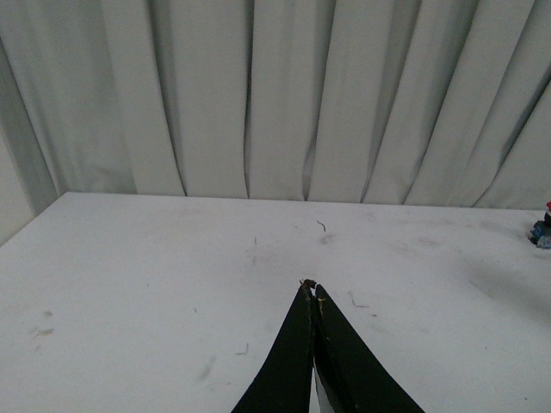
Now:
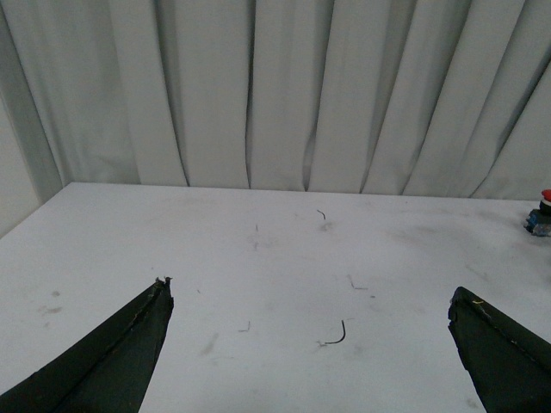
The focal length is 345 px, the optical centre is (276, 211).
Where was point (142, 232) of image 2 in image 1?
[138, 246]
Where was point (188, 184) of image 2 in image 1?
[186, 194]
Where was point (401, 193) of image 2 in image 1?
[403, 202]
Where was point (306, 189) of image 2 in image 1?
[305, 199]
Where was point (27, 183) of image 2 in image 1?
[20, 195]
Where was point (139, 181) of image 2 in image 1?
[136, 191]
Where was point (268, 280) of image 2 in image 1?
[267, 297]
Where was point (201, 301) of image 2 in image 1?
[198, 321]
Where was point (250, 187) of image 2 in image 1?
[248, 196]
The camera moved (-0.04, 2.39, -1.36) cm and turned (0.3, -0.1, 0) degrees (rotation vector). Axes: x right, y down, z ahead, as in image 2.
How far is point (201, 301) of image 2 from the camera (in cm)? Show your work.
In image 1: (198, 321)
Lens distortion: small
With the camera's turn undone = (198, 321) rotated by (-0.3, 0.1, 0) degrees = (199, 323)
Shift in y = 323 - 301 = 22 px
Pixels from centre = 323 - 211 = 112 px
Depth = (focal length * move down - pixels from centre * move ahead) / shift = (345 * 2.39 - 112 * (-1.36)) / 22 = (824.55 - (-152.32)) / 22 = 976.87 / 22 = 44.4 cm
